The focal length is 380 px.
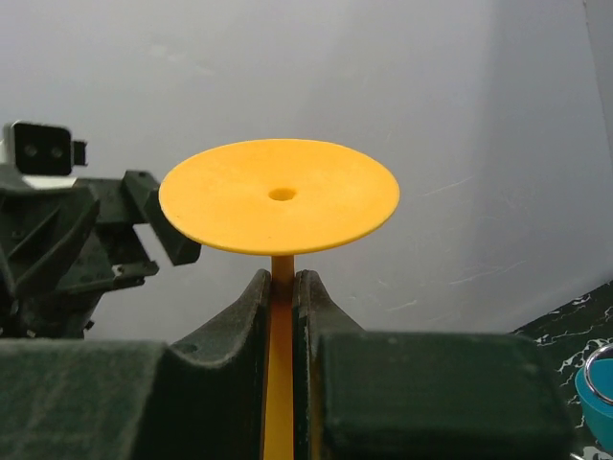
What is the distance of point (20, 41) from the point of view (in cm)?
52.9

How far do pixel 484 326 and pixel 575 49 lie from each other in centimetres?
52.7

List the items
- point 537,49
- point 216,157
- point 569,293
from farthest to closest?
point 569,293 → point 537,49 → point 216,157

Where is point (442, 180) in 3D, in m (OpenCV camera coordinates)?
(0.240, -0.094, 0.666)

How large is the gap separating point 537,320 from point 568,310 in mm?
58

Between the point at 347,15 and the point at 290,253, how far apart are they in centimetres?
58.8

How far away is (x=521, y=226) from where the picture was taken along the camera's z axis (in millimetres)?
713

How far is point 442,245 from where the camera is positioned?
27.60 inches

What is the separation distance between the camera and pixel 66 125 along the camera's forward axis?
56.5cm

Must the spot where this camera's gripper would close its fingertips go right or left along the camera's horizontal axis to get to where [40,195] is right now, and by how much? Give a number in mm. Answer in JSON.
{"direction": "left", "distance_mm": 151}

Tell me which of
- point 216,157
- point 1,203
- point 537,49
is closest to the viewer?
point 216,157

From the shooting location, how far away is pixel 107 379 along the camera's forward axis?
3.1cm

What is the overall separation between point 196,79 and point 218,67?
38 millimetres

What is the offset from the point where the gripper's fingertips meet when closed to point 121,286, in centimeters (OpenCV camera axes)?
(-12.5, 2.1, 11.9)

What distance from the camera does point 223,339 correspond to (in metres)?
0.077

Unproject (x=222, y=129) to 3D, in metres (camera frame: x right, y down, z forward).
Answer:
(-0.134, -0.164, 0.595)

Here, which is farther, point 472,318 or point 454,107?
point 472,318

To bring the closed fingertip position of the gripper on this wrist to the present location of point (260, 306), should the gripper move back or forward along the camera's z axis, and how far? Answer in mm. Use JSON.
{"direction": "back", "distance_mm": 49}

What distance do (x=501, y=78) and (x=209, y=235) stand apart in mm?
689

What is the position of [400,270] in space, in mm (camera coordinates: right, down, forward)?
(175, 69, 703)

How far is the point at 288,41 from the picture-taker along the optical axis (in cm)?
57.2

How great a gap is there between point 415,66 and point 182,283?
53.4 cm

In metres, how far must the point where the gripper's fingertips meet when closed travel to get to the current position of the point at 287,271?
0.021

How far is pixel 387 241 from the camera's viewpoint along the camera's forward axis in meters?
0.683

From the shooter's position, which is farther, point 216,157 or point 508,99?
point 508,99

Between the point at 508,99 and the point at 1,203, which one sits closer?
the point at 1,203

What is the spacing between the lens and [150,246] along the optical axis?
2.086 ft
